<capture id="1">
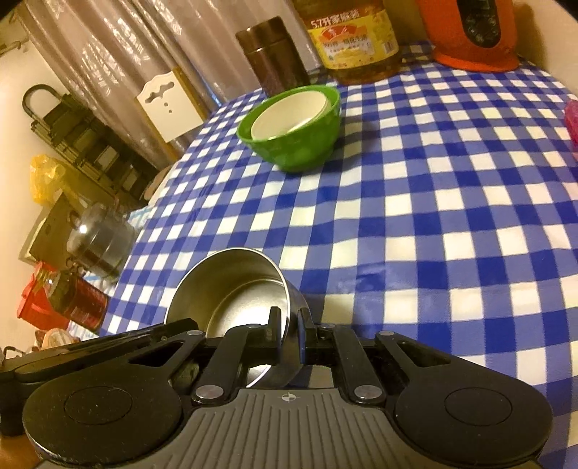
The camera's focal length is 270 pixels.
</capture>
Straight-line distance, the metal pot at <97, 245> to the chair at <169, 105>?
That's roughly 92.8 cm.
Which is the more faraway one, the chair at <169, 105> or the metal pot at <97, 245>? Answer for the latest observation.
The chair is deeper.
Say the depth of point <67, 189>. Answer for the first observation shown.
Depth: 142.5 cm.
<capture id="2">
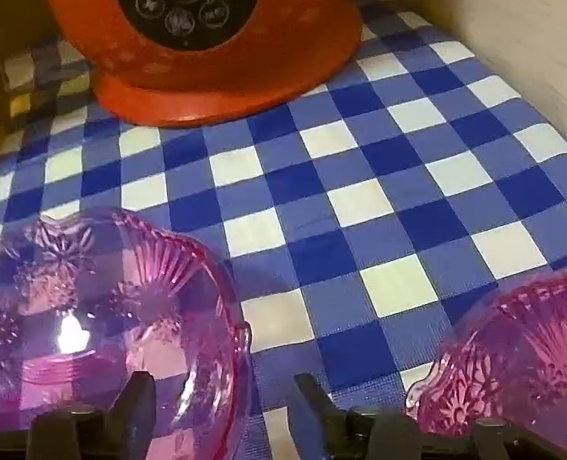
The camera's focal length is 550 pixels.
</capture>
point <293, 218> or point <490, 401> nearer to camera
Point <490, 401>.
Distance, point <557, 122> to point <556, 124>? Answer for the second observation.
Straight line: 0.2 cm.
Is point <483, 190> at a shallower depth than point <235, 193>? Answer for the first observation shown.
Yep
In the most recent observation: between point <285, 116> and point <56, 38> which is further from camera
That would be point <56, 38>.
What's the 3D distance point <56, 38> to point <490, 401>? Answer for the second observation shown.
49.0 cm
